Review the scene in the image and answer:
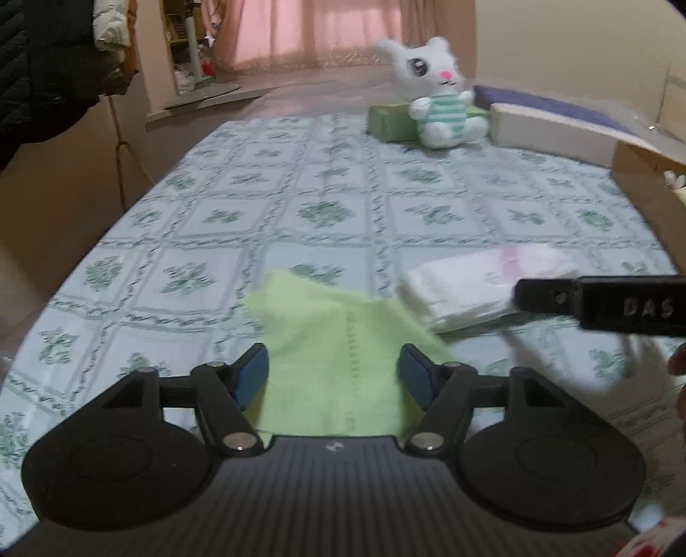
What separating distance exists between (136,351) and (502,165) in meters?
0.448

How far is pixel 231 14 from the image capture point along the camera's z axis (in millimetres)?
1428

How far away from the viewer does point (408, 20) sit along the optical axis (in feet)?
4.588

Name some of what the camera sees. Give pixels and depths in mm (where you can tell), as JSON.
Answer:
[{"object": "brown cardboard box", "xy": [643, 189]}, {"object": "light green cloth", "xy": [335, 343], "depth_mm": 173}]

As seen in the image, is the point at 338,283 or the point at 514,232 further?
the point at 514,232

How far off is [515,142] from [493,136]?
37mm

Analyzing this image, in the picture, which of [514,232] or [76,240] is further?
[76,240]

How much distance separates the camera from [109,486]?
0.125ft

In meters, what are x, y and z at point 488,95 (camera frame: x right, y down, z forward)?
(0.283, -0.324, 0.475)

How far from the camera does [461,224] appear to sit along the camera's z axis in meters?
0.266

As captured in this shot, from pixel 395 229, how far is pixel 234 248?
0.135 m

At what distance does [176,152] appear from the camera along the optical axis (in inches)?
51.91

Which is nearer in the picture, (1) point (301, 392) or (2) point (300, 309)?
(1) point (301, 392)

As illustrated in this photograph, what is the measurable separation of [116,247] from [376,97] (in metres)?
0.664

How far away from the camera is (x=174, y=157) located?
4.386 feet

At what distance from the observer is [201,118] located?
121.6 centimetres

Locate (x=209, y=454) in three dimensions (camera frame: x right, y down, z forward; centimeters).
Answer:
(-2.6, 3.8, 5.5)

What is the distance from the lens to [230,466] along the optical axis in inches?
2.07
